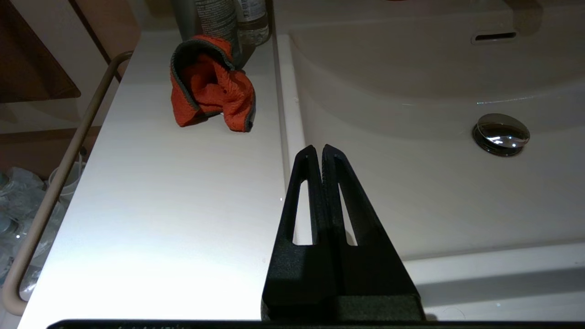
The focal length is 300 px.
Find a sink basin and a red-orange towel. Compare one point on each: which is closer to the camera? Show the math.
Sink basin: pixel (393, 81), depth: about 45.1 cm
Red-orange towel: pixel (212, 87), depth: about 36.3 cm
Comparison: 36.3 < 45.1
Closer to the camera: red-orange towel
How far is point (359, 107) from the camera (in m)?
0.443
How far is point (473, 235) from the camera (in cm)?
32.6
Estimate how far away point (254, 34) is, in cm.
45.8
